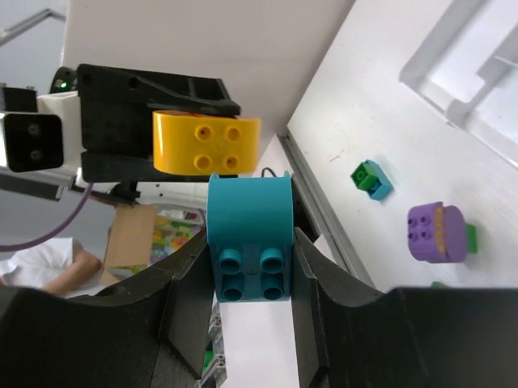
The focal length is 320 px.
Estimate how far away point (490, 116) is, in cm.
37.1
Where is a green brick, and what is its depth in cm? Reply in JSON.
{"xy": [364, 177], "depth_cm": 49.2}
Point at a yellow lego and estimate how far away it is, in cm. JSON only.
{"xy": [193, 145], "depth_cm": 17.1}
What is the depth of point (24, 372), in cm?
3.5
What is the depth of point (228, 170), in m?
0.18
